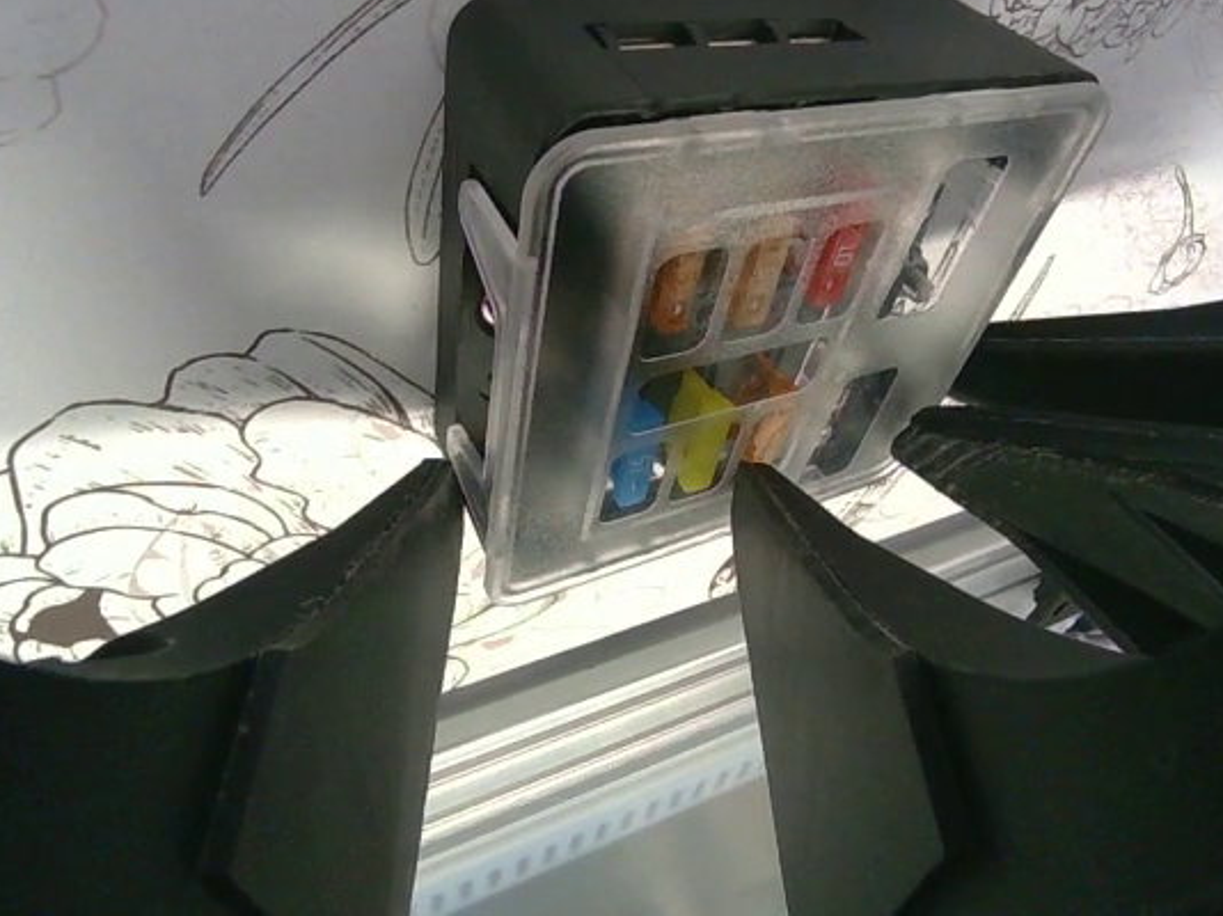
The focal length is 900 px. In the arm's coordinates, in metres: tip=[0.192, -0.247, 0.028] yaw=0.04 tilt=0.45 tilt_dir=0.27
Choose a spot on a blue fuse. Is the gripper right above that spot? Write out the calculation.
Blue fuse: at (633, 470)
Where the gripper would land: (568, 477)
Gap right in the image ≈ 0.006 m
Gap up in the image ≈ 0.015 m
Image right, in the arm's axes = (cos(yaw), sin(yaw)) = (cos(0.04), sin(0.04)) = (0.999, 0.040)
Image up, in the arm's axes = (-sin(yaw), cos(yaw)) = (-0.040, 0.999)
Move = gap right × image right + gap up × image up = 0.006 × (0.999, 0.040) + 0.015 × (-0.040, 0.999) = (0.005, 0.015) m
Target = tip + move = (0.192, -0.247) + (0.005, 0.015) = (0.197, -0.232) m
Length of the move = √(0.005² + 0.015²) = 0.016 m
Lined up (within 0.02 m)? 0.016 < 0.02, so yes
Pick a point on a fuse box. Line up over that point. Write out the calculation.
Fuse box: at (745, 218)
Where the gripper would land: (568, 477)
Gap right in the image ≈ 0.019 m
Gap up in the image ≈ 0.055 m
Image right, in the arm's axes = (cos(yaw), sin(yaw)) = (cos(0.04), sin(0.04)) = (0.999, 0.040)
Image up, in the arm's axes = (-sin(yaw), cos(yaw)) = (-0.040, 0.999)
Move = gap right × image right + gap up × image up = 0.019 × (0.999, 0.040) + 0.055 × (-0.040, 0.999) = (0.017, 0.056) m
Target = tip + move = (0.192, -0.247) + (0.017, 0.056) = (0.209, -0.191) m
Length of the move = √(0.017² + 0.056²) = 0.059 m
Lined up already (within 0.02 m)? 0.059 ≥ 0.02, so no
